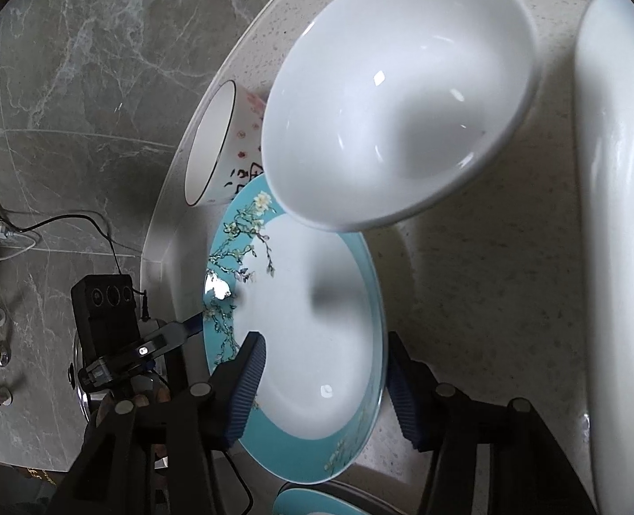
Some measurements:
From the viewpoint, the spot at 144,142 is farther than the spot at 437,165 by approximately 19 cm.
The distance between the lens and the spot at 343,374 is 15 cm.
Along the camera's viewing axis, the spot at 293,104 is 13 cm out.
